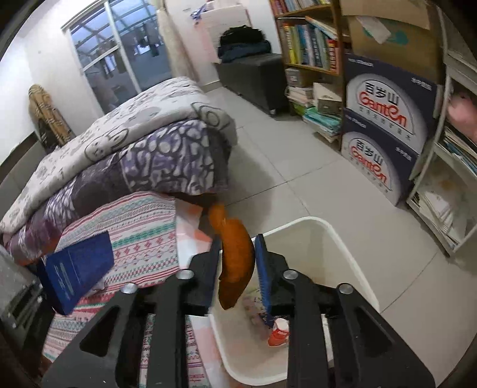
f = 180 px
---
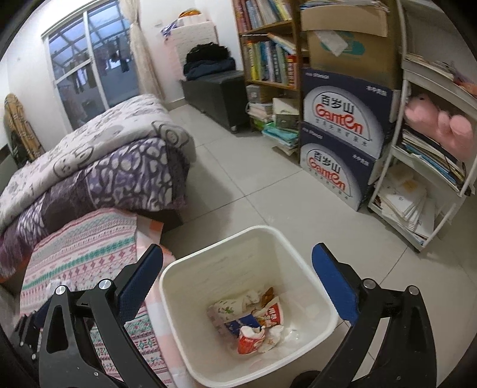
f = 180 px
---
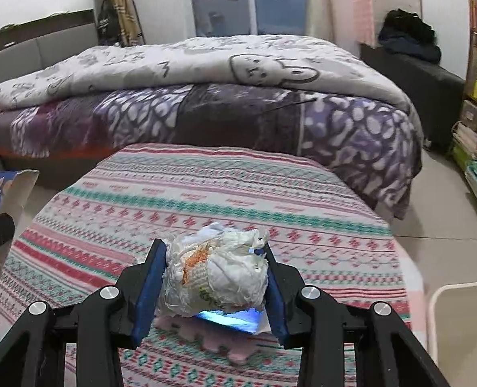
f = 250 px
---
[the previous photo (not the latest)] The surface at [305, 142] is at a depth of 0.738 metres.
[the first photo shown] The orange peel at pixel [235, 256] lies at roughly 0.103 metres from the camera.
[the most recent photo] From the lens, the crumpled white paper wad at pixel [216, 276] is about 0.092 metres away.
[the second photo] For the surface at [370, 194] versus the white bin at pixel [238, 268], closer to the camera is the white bin at pixel [238, 268].
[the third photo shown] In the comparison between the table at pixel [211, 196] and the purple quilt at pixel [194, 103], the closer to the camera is the table.
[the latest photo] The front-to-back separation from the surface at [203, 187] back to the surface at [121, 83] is 0.226 metres.
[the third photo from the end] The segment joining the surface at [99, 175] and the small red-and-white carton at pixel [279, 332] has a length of 0.653 metres.
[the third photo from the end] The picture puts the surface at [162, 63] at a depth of 1.805 metres.
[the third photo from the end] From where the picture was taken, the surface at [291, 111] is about 1.087 metres away.
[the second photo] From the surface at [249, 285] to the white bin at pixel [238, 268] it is 0.100 metres.
